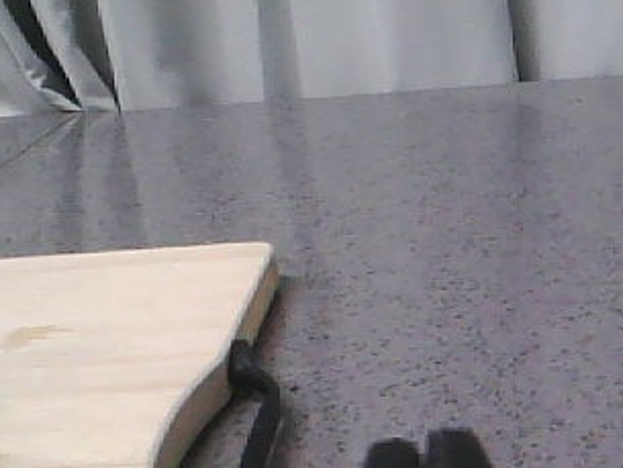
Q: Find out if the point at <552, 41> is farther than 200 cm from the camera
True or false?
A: false
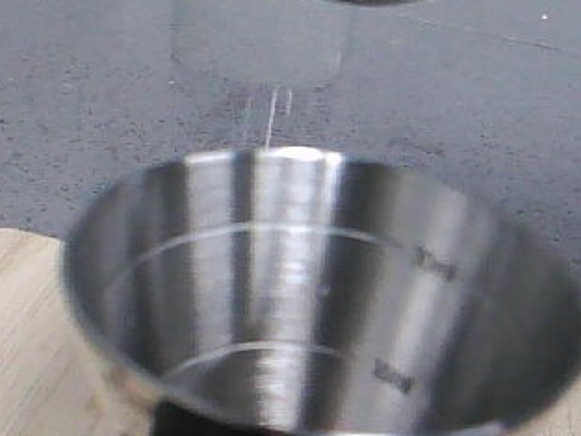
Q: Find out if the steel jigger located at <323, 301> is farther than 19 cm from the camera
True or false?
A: false
